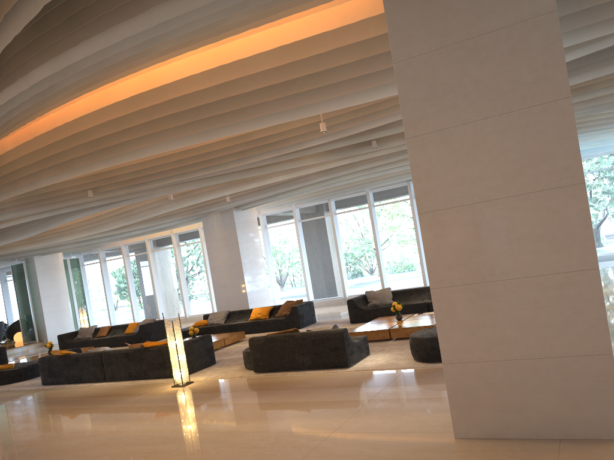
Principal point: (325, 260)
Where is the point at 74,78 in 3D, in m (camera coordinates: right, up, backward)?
(-2.36, 1.71, -5.00)

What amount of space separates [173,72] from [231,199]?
8.66 metres

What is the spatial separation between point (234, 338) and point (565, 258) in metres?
9.32

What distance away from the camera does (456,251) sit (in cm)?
426

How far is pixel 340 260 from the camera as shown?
57.6ft

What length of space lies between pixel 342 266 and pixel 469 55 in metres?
13.7

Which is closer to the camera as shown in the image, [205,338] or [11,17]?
[11,17]

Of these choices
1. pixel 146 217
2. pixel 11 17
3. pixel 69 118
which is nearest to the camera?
pixel 11 17

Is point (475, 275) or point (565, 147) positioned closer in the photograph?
point (565, 147)

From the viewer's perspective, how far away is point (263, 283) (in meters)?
17.2

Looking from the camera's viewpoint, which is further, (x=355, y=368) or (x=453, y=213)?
(x=355, y=368)

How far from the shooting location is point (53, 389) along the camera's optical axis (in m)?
10.2

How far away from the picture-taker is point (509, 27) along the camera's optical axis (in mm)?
3948

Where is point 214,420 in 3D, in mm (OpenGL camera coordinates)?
(-1277, -1843, -6114)

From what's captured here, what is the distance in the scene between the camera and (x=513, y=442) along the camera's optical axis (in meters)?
4.11

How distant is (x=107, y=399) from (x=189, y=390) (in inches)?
56.8

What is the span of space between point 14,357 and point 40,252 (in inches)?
155

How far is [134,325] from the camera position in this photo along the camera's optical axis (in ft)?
52.9

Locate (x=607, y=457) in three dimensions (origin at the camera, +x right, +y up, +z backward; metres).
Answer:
(1.91, -1.33, -3.60)

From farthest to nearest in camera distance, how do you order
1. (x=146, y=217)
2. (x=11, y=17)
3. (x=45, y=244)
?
(x=45, y=244) > (x=146, y=217) > (x=11, y=17)

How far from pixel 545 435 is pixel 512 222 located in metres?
1.65

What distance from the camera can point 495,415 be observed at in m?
4.22

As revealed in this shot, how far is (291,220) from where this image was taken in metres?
18.5
